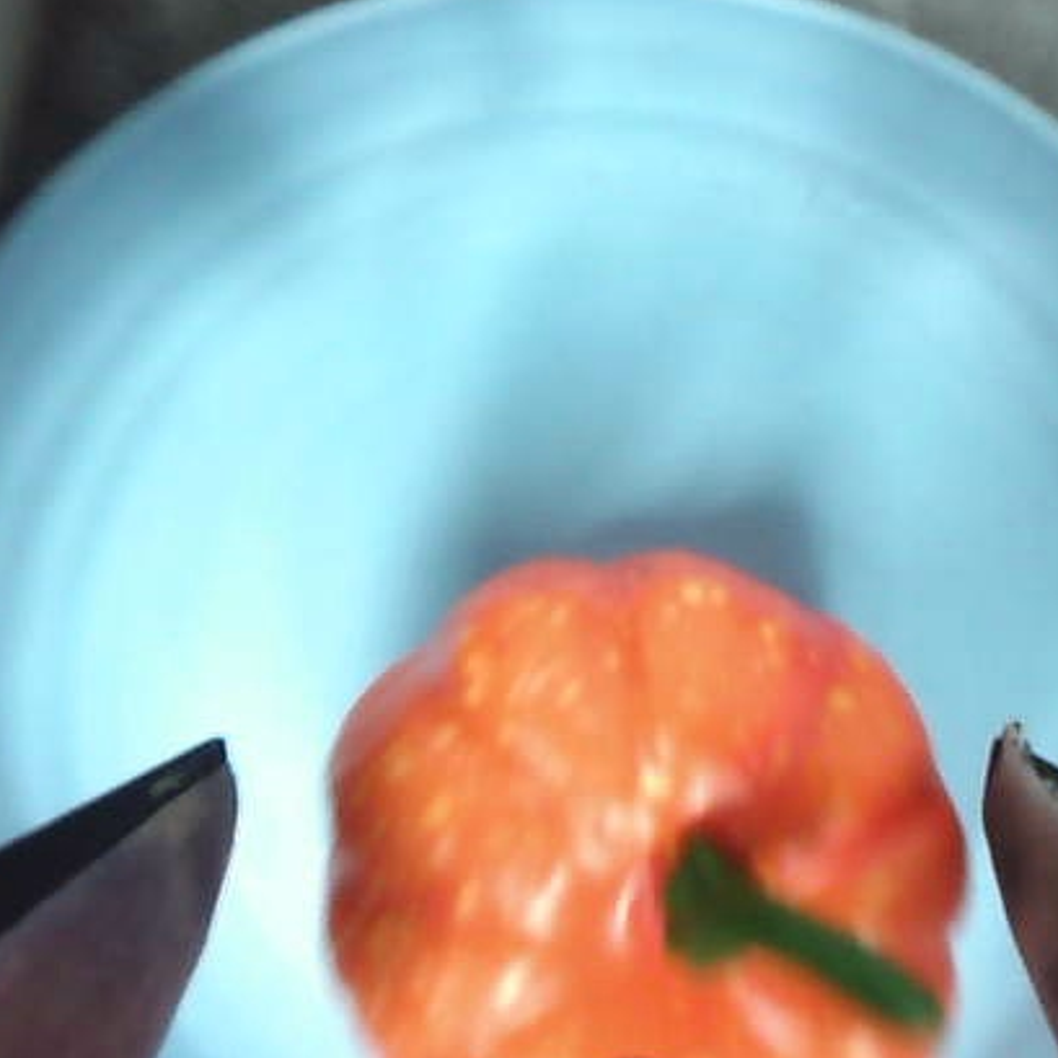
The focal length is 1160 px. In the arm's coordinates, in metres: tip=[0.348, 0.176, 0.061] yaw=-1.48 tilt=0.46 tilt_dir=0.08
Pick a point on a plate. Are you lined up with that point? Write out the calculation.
Plate: pixel (492, 270)
Spot straight below the gripper: (612, 770)
Offset right in the image ~ -0.018 m
Offset up in the image ~ 0.070 m
Image right, in the arm's axes = (cos(yaw), sin(yaw)) = (cos(-1.48), sin(-1.48)) = (0.091, -0.996)
Image up, in the arm's axes = (-sin(yaw), cos(yaw)) = (0.996, 0.091)
Move = offset right * image right + offset up * image up = -0.018 * (0.091, -0.996) + 0.070 * (0.996, 0.091) = (0.068, 0.024) m
Goal = tip + move = (0.348, 0.176) + (0.068, 0.024) = (0.416, 0.200) m
Length of the move = sqrt(0.068**2 + 0.024**2) = 0.072 m
Lined up (within 0.02 m)? 0.072 >= 0.02, so no
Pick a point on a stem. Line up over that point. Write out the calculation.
Stem: pixel (723, 911)
Spot straight below the gripper: (612, 770)
Offset right in the image ~ 0.011 m
Offset up in the image ~ -0.012 m
Image right, in the arm's axes = (cos(yaw), sin(yaw)) = (cos(-1.48), sin(-1.48)) = (0.091, -0.996)
Image up, in the arm's axes = (-sin(yaw), cos(yaw)) = (0.996, 0.091)
Move = offset right * image right + offset up * image up = 0.011 * (0.091, -0.996) + (-0.012) * (0.996, 0.091) = (-0.011, -0.012) m
Goal = tip + move = (0.348, 0.176) + (-0.011, -0.012) = (0.337, 0.164) m
Length of the move = sqrt((-0.011)**2 + (-0.012)**2) = 0.016 m
Lined up already (within 0.02 m)? 0.016 < 0.02, so yes
